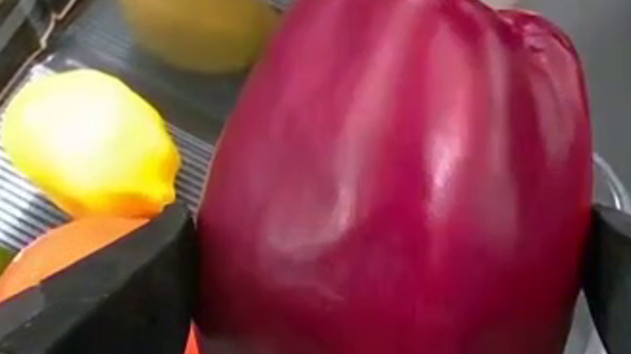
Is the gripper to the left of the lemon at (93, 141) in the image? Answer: No
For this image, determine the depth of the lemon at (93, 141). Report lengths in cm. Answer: 21.1cm or so.
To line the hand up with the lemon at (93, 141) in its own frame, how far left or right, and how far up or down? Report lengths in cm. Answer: Shift 9.2cm to the left and 2.2cm down.
